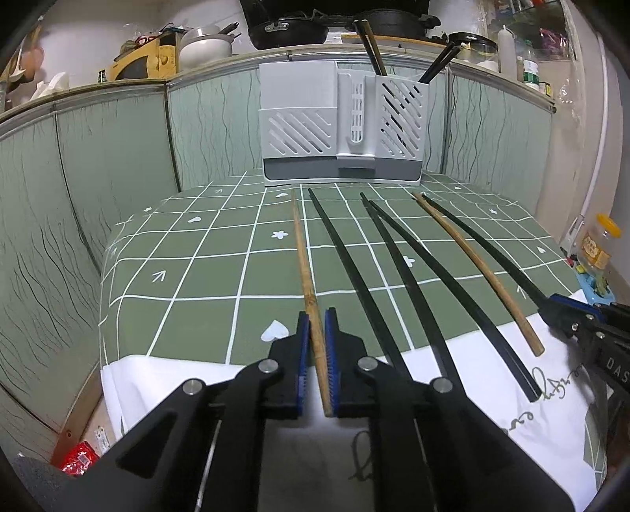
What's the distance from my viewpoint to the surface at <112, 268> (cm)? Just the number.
17.6
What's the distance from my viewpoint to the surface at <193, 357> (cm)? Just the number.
10.9
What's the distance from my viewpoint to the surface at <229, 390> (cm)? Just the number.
6.4
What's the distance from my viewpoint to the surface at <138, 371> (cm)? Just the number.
9.6
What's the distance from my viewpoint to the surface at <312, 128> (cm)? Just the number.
28.8
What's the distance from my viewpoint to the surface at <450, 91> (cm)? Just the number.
46.9
